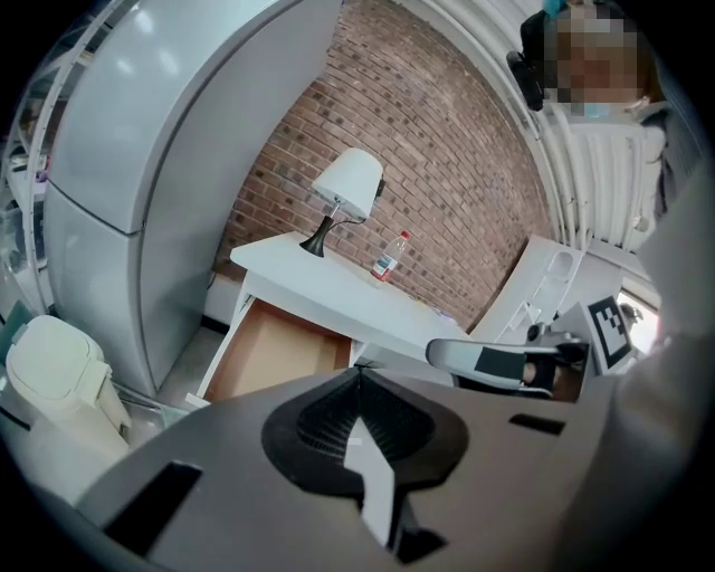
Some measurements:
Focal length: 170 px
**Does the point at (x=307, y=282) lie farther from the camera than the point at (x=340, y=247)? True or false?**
false

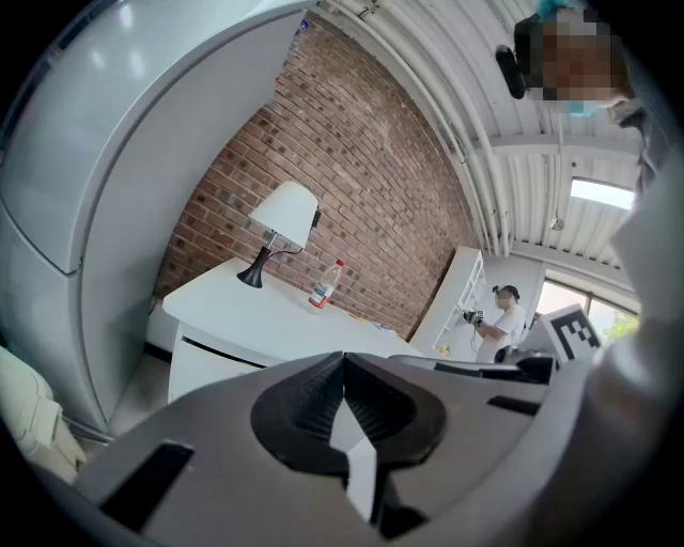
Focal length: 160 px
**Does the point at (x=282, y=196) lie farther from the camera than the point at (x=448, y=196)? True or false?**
false

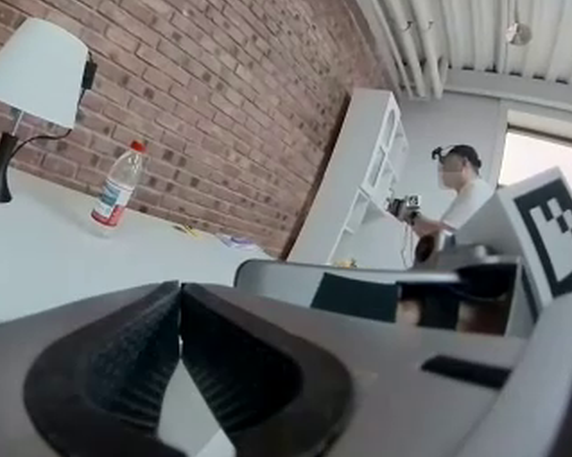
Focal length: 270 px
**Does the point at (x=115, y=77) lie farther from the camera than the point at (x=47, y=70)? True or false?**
true

